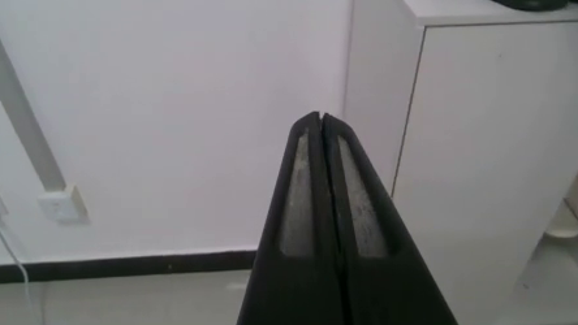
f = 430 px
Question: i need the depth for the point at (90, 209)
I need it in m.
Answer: 0.76

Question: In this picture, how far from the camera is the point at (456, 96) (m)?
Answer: 0.38

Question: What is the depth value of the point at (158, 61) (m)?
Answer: 0.59

